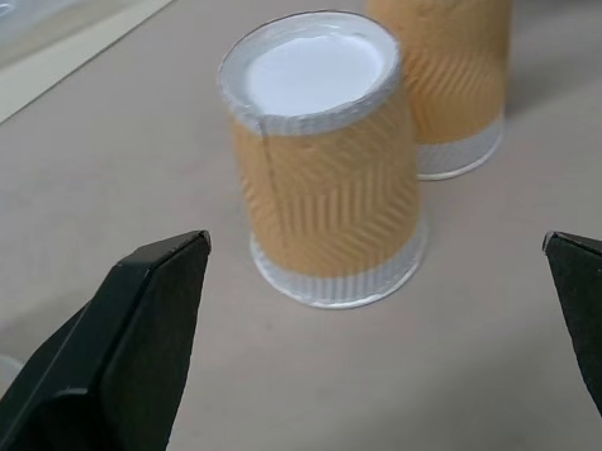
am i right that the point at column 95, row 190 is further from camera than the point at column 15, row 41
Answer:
no
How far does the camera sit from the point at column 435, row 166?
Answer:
226 millimetres
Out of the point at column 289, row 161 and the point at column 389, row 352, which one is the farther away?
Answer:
the point at column 389, row 352
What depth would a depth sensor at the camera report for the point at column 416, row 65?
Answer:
192 millimetres
